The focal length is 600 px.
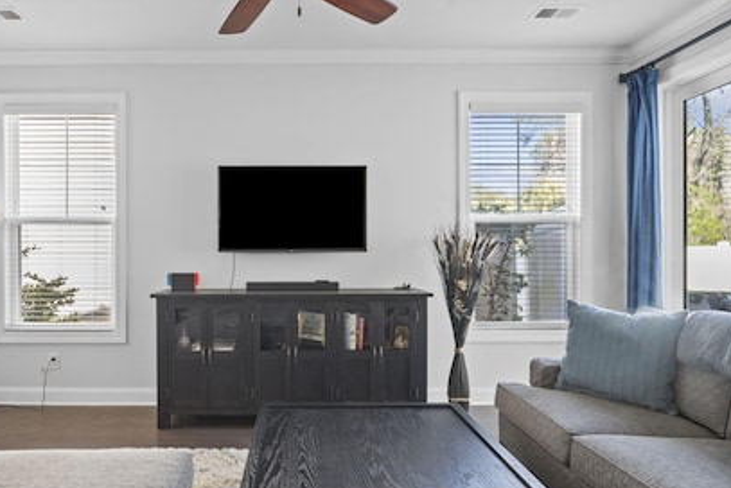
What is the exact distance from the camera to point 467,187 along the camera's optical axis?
472 centimetres

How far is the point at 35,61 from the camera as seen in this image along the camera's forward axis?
14.2 ft

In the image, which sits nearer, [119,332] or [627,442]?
[627,442]

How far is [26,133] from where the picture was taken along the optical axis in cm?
435

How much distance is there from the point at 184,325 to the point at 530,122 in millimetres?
3028

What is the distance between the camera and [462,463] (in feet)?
6.85

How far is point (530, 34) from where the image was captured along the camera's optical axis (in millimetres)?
4426

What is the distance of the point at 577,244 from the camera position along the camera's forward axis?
4.87m

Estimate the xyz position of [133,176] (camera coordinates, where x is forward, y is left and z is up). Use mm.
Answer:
(4404, 1772, 515)

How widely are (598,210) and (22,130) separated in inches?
177

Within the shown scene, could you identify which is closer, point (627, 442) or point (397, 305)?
point (627, 442)

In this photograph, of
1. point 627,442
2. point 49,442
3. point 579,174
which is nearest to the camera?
point 627,442

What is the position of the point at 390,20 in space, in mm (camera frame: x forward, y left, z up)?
(4003, -150, 1465)

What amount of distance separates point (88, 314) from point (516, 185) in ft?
11.3

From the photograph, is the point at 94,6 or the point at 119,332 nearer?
the point at 94,6

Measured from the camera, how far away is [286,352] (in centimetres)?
402

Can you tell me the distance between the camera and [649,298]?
4.47 metres

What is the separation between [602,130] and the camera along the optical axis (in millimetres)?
4881

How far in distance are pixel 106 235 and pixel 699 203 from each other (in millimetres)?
4208

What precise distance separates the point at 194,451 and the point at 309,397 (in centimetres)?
93

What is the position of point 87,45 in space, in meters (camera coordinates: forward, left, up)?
(4.24, 2.06, 1.47)

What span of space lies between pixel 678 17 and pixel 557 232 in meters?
1.63

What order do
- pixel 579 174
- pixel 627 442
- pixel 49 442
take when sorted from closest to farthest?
1. pixel 627 442
2. pixel 49 442
3. pixel 579 174
